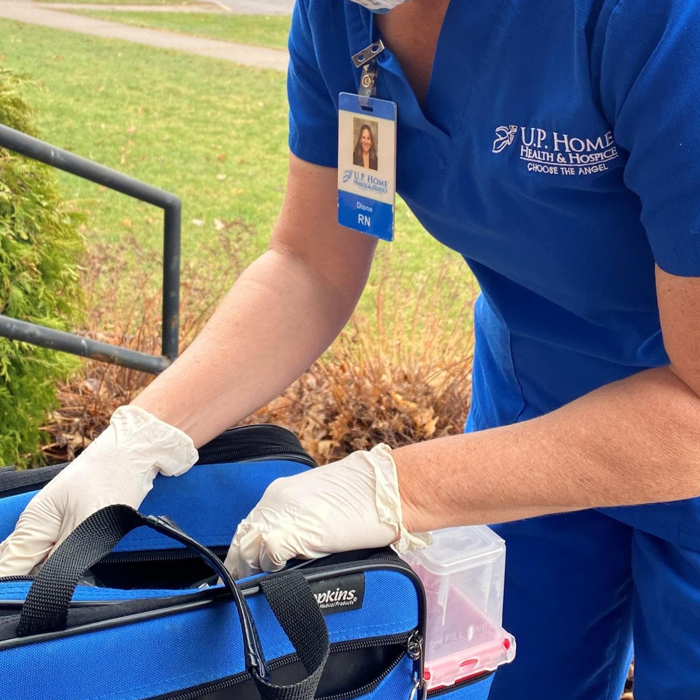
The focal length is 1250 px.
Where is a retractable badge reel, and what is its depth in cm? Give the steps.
Position in the image: (367, 153)
Opposite edges: (365, 48), (367, 233)
Span in pixels = sqrt((367 - 365)^2 + (233 - 48)^2) = 185 px
Real span ≈ 14.5 cm
Distance = focal length * real span / span in pixels = 1250 * 14.5 / 185 = 98.0 cm
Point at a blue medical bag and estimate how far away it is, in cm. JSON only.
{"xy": [138, 683], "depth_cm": 71.0}
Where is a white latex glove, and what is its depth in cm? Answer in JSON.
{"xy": [95, 486], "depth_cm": 85.3}
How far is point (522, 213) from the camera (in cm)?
89.4
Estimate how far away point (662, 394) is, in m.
0.80
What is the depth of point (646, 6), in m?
0.76
